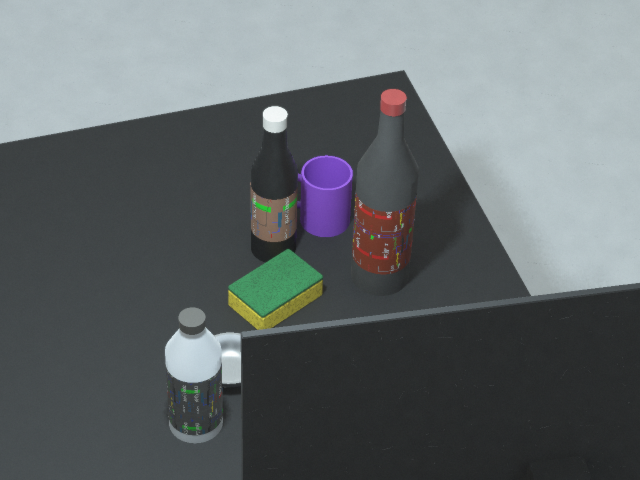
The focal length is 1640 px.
distance camera to the bottle at (273,190): 2.1m.
viewer distance to the mug at (325,196): 2.1m.
the sponge at (275,290) depth estimate: 2.1m.
the spot at (440,247) distance from lens: 2.2m.
the spot at (348,275)/the spot at (376,466) closer to camera: The spot at (376,466).
